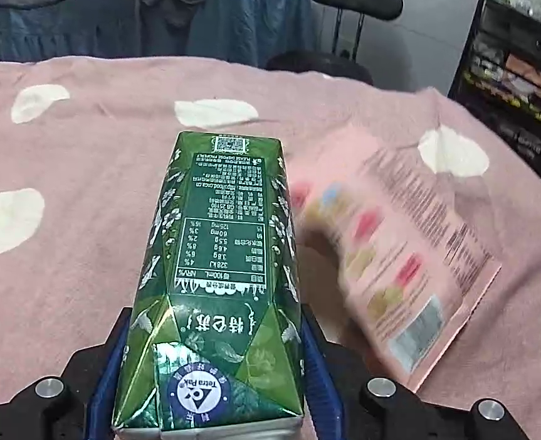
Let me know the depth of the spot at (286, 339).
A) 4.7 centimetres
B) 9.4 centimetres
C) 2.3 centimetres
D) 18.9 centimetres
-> B
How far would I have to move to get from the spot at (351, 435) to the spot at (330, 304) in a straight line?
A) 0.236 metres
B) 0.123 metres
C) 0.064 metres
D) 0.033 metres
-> B
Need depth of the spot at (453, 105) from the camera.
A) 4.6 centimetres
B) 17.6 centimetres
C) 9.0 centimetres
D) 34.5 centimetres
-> D
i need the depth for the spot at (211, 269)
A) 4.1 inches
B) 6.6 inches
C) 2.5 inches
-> A
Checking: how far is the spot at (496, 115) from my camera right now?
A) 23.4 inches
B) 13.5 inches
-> A
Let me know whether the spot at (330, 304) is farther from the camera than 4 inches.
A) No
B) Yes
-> B
